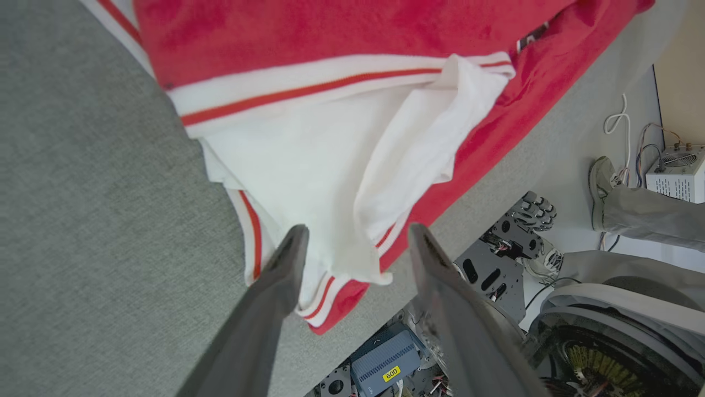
The point at (637,27) is further than the point at (60,199) by how much in centimetres? Answer in JSON. Answer: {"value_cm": 17.3}
How much is the distance from the point at (574,306) to the spot located at (330,166) in centimetres? Answer in JSON. Answer: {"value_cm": 31.8}
How far away does the spot located at (330,166) sit from the point where this was shot in centimetres? Answer in JSON. Answer: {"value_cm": 13.9}
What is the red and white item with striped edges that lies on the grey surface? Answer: It is a piece of fabric that appears to be a garment.
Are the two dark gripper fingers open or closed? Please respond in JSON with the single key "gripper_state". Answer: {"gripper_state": "open"}
Which of the point at (580,291) or the point at (61,180) is the shorter distance from the camera? Answer in JSON. Answer: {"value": "point at (61,180)"}
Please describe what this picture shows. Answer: The picture shows two dark gripper fingers above a red and white piece of fabric with striped edges on a grey surface, with robotic equipment, cables and part of a person's legs visible beyond the edge.
